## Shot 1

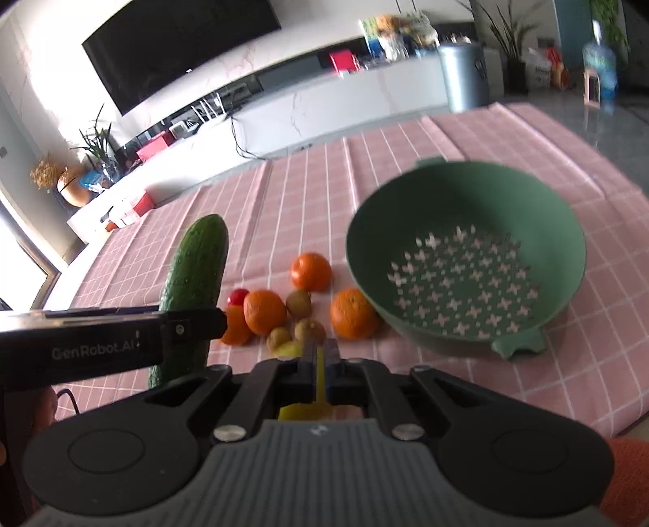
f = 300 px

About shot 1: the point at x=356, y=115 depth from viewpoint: 1.56 m
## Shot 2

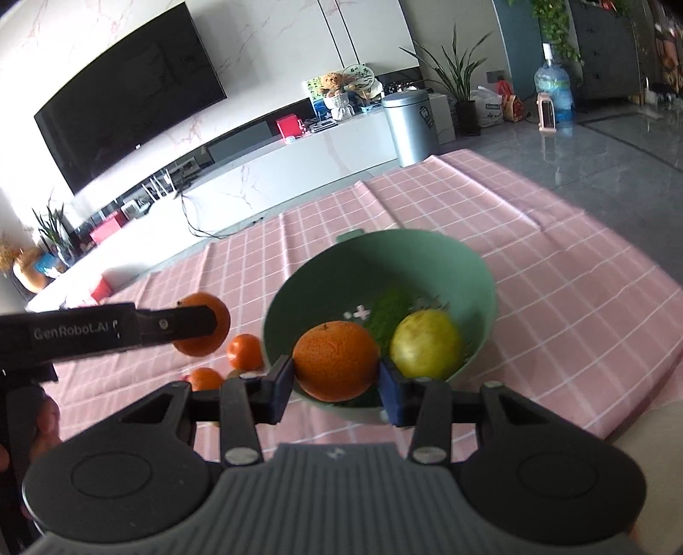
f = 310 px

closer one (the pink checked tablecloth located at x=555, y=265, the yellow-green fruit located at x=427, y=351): the yellow-green fruit
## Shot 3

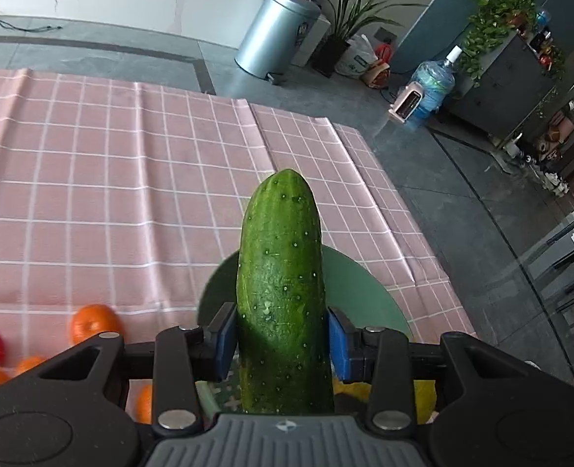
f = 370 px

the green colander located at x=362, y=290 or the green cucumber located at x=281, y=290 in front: the green cucumber
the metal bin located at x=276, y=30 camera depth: 1.37 m
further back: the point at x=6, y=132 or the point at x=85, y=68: the point at x=85, y=68
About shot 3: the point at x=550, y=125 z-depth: 3.70 m
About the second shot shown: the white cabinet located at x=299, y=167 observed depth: 1.68 m
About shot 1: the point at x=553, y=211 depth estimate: 0.20 m
